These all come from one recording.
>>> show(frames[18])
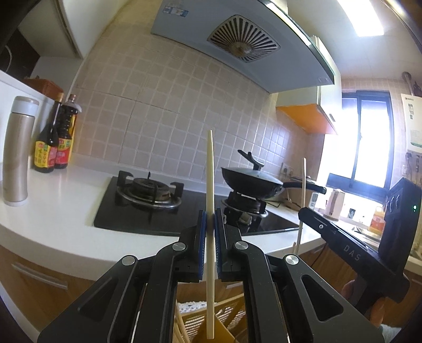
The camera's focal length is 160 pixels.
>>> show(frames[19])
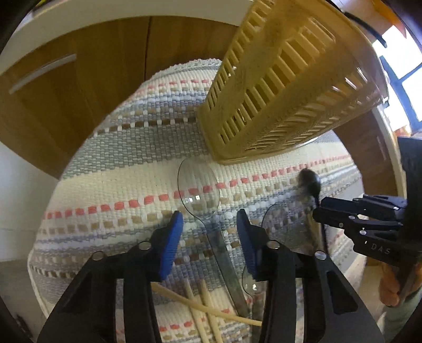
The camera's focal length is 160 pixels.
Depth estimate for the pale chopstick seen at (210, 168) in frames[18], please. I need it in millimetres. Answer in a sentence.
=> Seen from the camera, the pale chopstick seen at (210, 168) in frames[18] lies at a depth of 153 mm.
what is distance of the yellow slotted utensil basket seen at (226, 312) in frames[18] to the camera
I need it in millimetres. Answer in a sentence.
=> The distance from the camera to the yellow slotted utensil basket seen at (226, 312) in frames[18] is 133 mm.
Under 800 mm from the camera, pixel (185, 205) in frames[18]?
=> yes
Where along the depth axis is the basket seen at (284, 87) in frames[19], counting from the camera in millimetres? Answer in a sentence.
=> The range from the camera to the basket seen at (284, 87) in frames[19] is 58 mm.
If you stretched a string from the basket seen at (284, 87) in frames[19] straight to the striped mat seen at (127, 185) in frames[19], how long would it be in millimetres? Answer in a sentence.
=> Taking depth into account, the basket seen at (284, 87) in frames[19] and the striped mat seen at (127, 185) in frames[19] are 116 mm apart.
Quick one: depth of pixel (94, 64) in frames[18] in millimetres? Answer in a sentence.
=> Pixel (94, 64) in frames[18] has a depth from the camera of 488 mm.
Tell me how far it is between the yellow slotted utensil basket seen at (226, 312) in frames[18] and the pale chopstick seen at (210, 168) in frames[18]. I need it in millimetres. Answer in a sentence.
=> Taking depth into account, the yellow slotted utensil basket seen at (226, 312) in frames[18] and the pale chopstick seen at (210, 168) in frames[18] are 163 mm apart.
